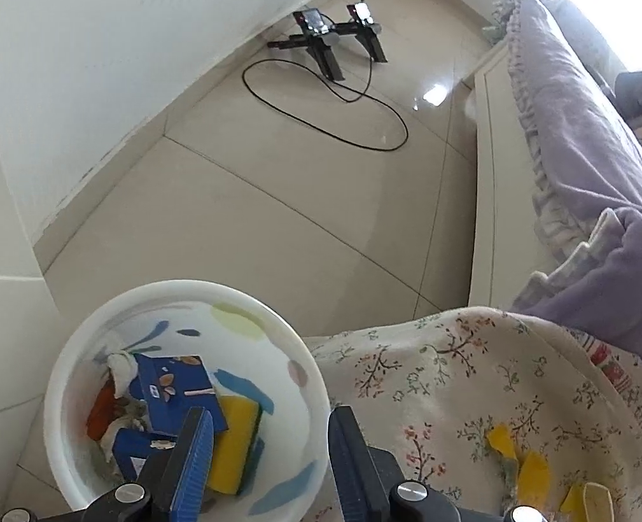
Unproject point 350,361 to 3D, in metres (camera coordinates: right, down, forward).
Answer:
(0.028, 0.092, 0.354)

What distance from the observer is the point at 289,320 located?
2.042 feet

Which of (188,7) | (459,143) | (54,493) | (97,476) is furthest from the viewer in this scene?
(459,143)

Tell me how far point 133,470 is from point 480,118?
134.6 cm

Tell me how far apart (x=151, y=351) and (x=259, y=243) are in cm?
35.1

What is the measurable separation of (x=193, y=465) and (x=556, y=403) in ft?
1.223

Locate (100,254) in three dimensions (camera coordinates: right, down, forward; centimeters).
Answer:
(-32.6, -1.9, 51.8)

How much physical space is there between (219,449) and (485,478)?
0.233 metres

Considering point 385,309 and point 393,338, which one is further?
point 385,309

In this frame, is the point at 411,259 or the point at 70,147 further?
the point at 411,259

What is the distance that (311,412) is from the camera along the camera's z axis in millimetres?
258

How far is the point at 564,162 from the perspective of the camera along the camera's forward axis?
533mm

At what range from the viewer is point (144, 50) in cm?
42.1

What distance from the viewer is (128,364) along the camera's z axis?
0.281 metres

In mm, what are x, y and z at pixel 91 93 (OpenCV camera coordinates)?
(-254, -205, 366)

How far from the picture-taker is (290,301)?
0.639 metres

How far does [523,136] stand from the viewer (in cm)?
87.5

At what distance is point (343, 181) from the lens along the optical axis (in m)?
0.823

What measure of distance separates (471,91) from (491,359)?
58.98 inches

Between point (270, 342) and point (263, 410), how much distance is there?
0.081 metres

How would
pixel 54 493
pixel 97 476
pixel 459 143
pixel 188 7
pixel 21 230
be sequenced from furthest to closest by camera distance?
pixel 459 143 > pixel 188 7 > pixel 54 493 > pixel 97 476 > pixel 21 230

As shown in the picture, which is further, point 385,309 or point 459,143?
point 459,143

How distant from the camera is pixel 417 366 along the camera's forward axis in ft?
0.962
